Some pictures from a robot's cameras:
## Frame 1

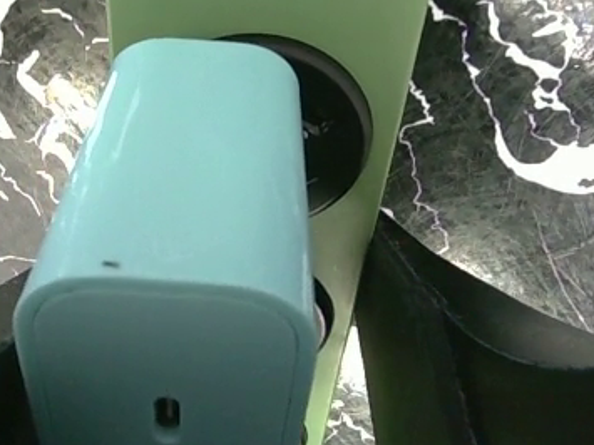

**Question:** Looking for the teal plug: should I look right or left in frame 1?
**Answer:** left

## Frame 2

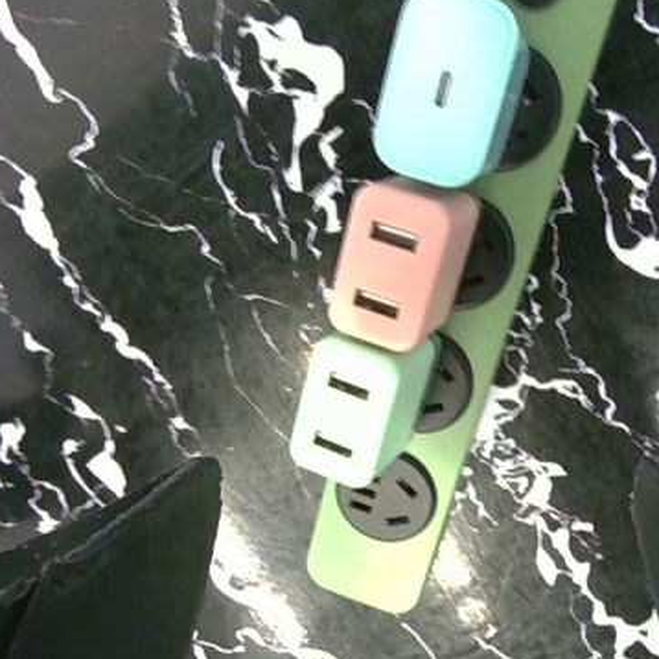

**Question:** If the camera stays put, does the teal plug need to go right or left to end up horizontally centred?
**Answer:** left

